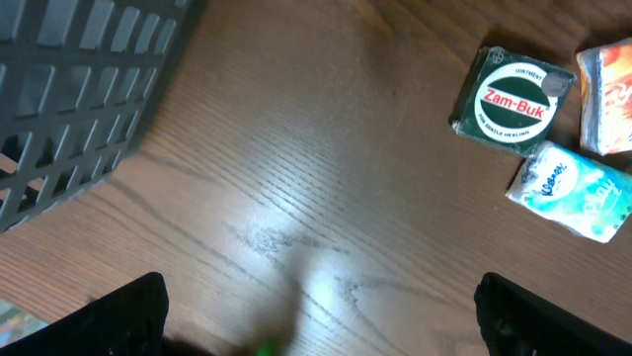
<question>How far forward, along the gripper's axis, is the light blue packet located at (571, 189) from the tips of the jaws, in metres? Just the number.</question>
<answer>0.135</answer>
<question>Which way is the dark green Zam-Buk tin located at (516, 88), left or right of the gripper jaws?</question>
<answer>right</answer>
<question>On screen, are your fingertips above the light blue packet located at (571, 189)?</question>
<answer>no</answer>
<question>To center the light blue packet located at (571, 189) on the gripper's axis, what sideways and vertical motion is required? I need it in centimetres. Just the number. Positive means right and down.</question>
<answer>[18.6, 3.7]</answer>
